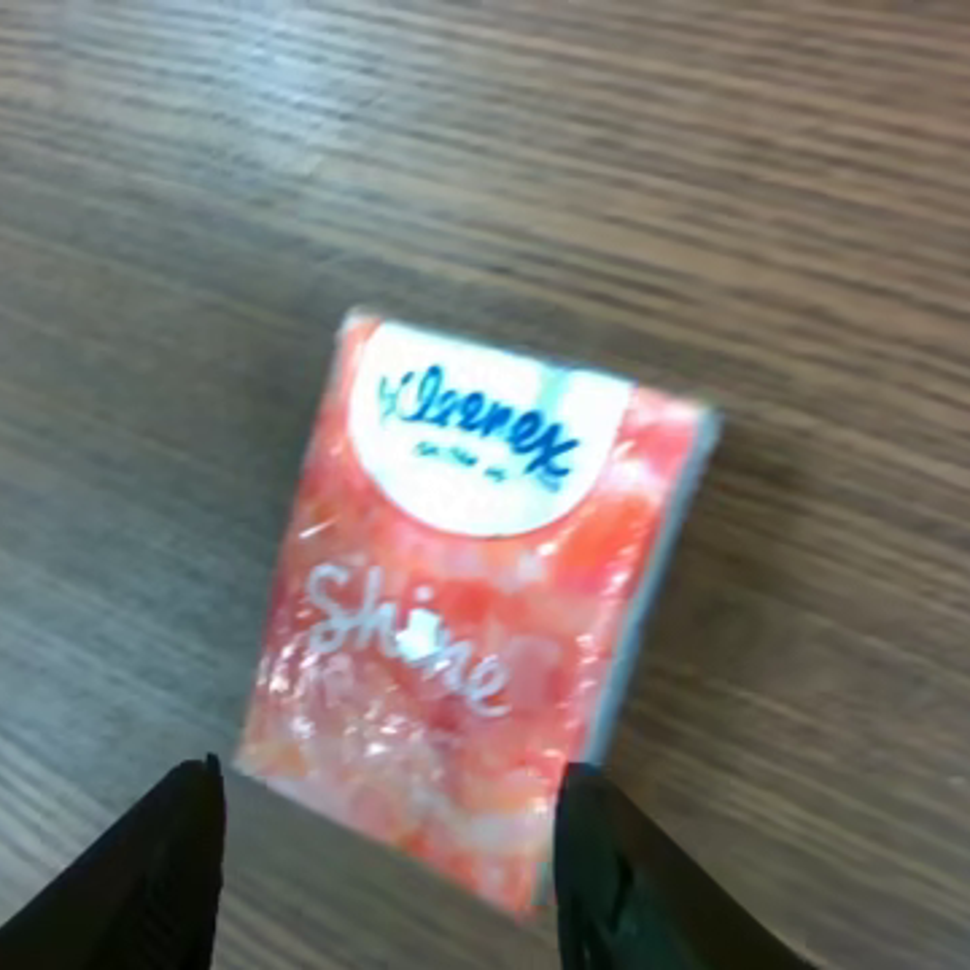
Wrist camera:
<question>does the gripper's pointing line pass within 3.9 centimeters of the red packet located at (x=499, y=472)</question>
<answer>yep</answer>
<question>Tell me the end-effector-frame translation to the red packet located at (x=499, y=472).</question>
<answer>1.5 centimeters right, 2.5 centimeters up and 3.3 centimeters forward</answer>
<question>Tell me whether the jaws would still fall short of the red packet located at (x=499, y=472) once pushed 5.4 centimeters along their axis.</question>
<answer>nope</answer>
